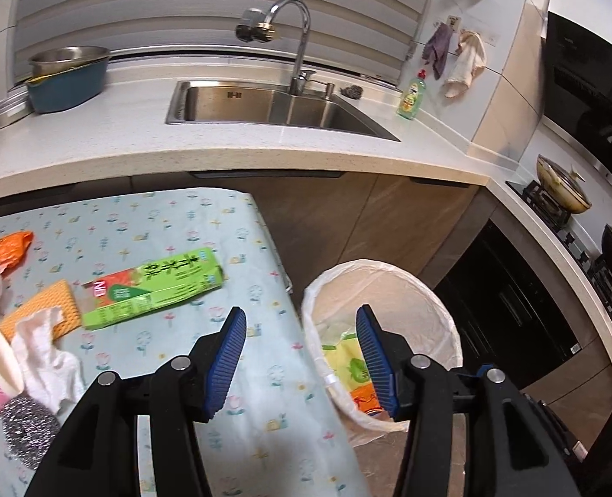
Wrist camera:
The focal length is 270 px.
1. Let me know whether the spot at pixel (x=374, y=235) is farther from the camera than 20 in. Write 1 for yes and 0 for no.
1
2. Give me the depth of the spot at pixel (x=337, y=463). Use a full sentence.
The distance from the camera to the spot at pixel (x=337, y=463) comes out to 7.2 in.
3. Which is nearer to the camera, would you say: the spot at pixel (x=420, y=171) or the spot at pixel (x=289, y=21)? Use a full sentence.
In the comparison between the spot at pixel (x=420, y=171) and the spot at pixel (x=289, y=21), the closer to the camera is the spot at pixel (x=420, y=171).
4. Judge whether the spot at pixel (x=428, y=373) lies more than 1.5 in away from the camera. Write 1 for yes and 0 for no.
1
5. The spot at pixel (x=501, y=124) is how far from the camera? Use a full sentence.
The distance between the lens and the spot at pixel (x=501, y=124) is 30.5 in.
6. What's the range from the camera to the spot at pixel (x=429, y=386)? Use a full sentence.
By my estimate, the spot at pixel (x=429, y=386) is 2.5 in from the camera.
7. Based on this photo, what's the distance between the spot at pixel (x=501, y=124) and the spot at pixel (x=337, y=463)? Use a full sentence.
The direct distance between the spot at pixel (x=501, y=124) and the spot at pixel (x=337, y=463) works out to 46.9 in.
